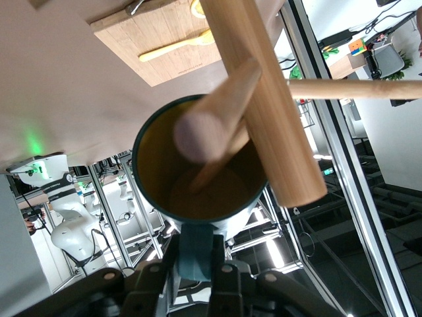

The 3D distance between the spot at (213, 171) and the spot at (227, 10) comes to 11 cm.
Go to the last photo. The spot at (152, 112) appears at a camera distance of 104 cm.
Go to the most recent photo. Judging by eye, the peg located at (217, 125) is 10 cm from the camera.
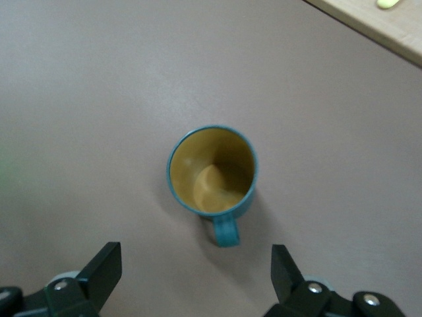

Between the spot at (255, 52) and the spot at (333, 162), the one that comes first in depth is the spot at (333, 162).
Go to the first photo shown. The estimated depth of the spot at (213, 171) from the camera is 20 cm.
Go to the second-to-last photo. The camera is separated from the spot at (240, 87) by 11 cm.
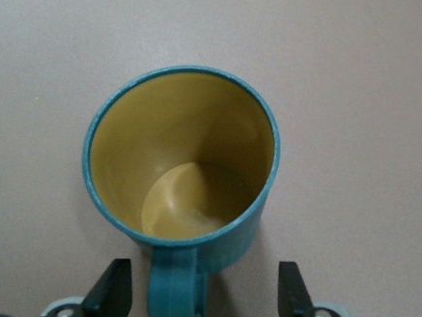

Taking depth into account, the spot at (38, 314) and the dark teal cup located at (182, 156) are 12 cm apart.
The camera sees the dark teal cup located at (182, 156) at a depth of 24 cm.
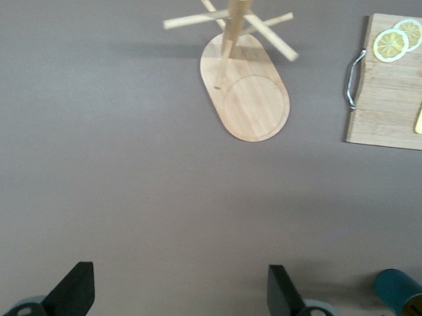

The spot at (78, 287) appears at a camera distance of 13 cm.
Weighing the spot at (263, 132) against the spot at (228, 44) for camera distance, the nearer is the spot at (228, 44).
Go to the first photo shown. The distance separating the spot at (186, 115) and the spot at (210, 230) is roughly 6 cm.
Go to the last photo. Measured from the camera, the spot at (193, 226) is 62 cm away.
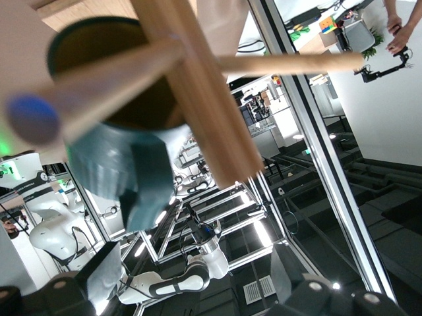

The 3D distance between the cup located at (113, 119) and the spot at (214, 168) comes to 5 cm.
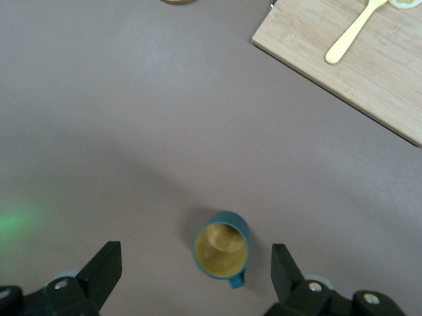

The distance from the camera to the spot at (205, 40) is 46 cm.
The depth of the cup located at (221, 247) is 46 cm.
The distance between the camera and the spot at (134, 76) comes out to 48 cm.
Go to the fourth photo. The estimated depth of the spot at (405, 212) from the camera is 63 cm.
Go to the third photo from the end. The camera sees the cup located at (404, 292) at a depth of 57 cm.
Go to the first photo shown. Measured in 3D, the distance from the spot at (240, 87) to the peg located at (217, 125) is 2 cm.
